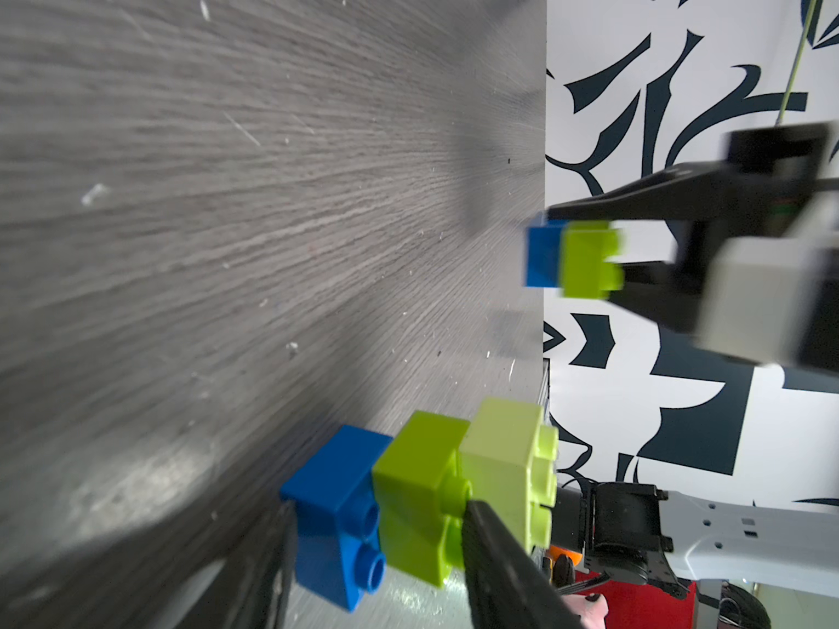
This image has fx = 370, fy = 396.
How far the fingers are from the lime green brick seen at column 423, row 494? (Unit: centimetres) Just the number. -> 2.1
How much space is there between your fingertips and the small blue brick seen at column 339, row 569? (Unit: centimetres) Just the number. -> 1.4
